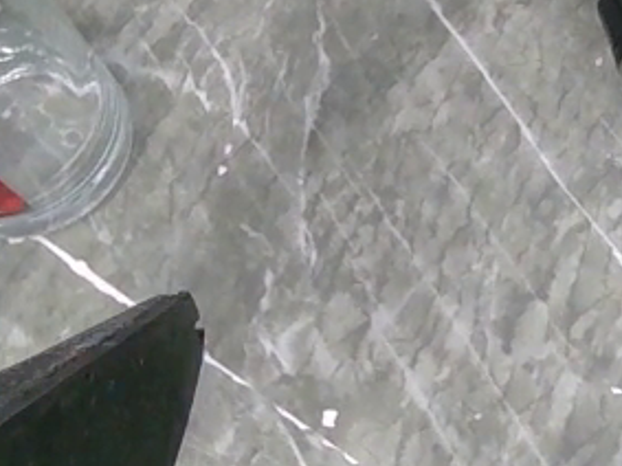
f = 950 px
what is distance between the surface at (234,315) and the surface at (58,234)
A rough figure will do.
Approximately 9 centimeters.
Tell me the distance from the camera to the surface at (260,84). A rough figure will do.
Approximately 45 centimeters.
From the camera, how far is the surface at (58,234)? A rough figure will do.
Approximately 45 centimeters.
